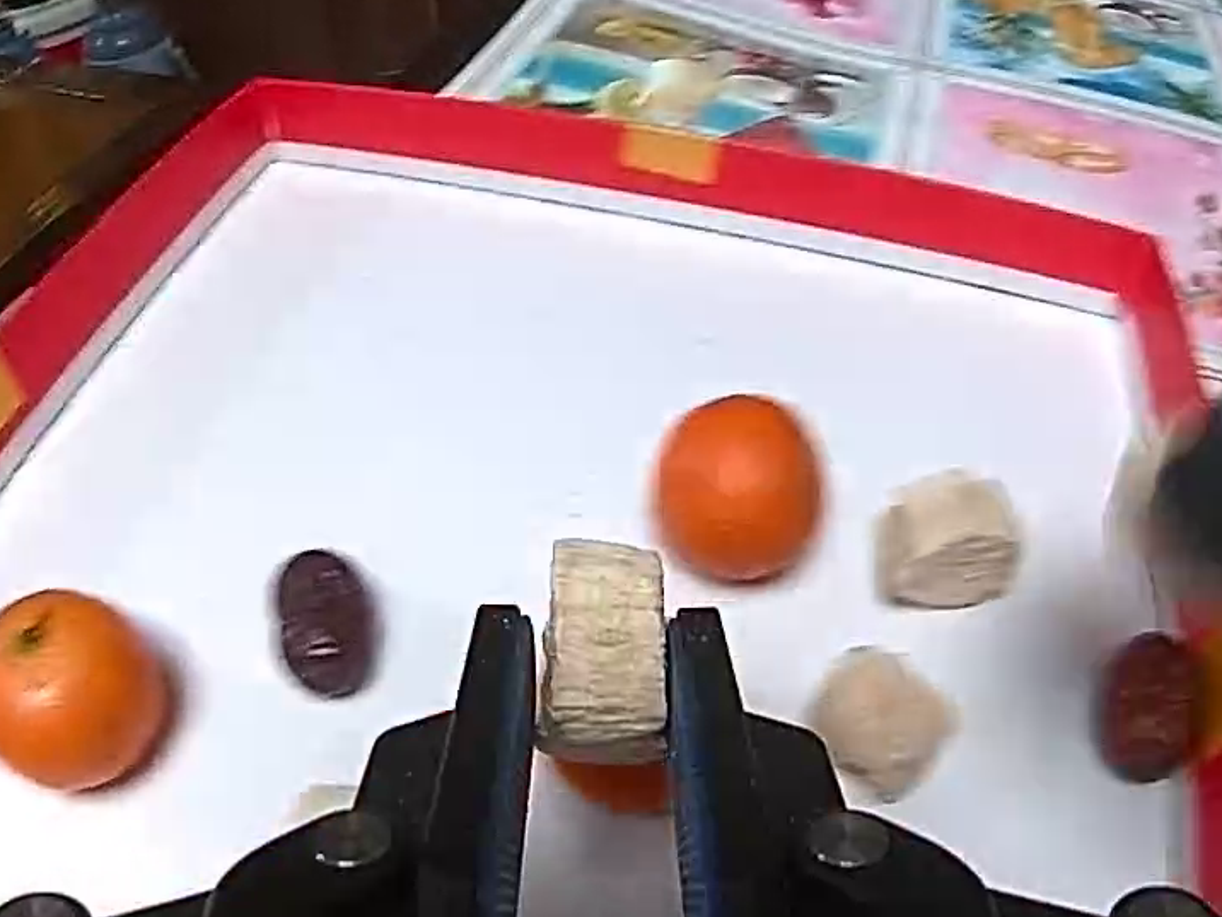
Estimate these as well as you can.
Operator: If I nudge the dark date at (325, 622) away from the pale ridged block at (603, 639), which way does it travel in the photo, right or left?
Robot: left
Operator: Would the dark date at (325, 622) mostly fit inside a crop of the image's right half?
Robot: no
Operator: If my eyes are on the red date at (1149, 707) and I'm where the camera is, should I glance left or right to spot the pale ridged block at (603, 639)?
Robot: left
